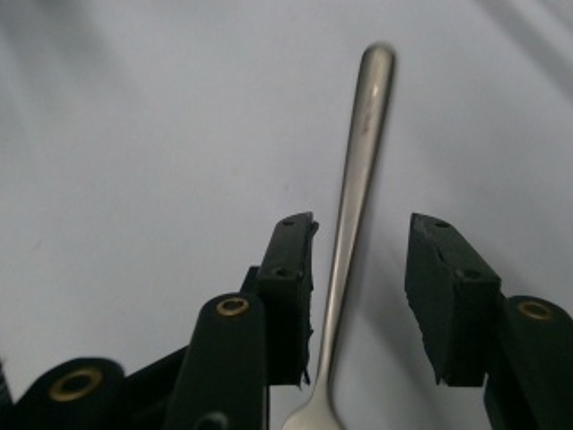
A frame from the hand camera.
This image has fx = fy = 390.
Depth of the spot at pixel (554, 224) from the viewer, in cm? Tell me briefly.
The depth is 11.9 cm.
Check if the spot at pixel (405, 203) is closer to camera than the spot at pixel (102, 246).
yes
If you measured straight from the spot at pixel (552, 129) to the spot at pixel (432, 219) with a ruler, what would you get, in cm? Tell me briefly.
I get 7.0 cm.
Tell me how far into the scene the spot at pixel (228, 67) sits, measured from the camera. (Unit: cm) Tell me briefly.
Estimated at 16.5 cm.
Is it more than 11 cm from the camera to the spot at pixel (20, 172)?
yes
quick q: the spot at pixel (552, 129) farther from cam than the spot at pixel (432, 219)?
yes
